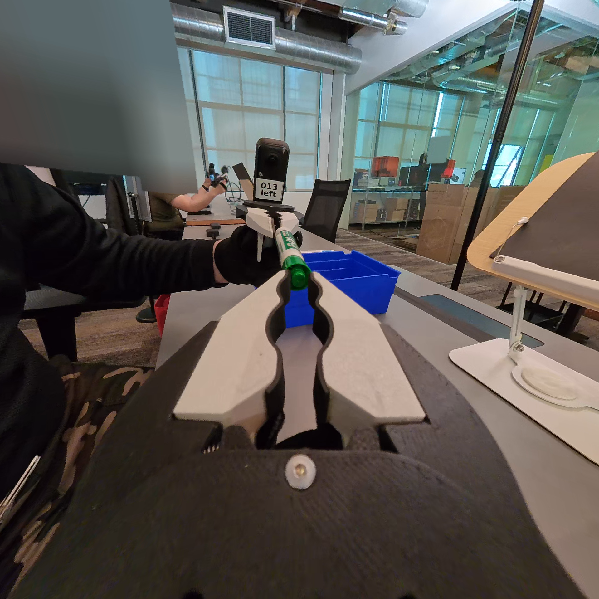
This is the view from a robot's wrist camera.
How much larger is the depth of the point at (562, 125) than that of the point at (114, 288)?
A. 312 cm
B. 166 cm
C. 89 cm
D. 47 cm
A
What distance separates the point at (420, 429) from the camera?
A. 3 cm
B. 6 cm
B
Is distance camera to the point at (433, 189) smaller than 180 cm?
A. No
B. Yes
A
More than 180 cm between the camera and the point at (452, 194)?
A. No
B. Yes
B
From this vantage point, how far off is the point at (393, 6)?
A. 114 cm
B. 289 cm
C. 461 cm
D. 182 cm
B
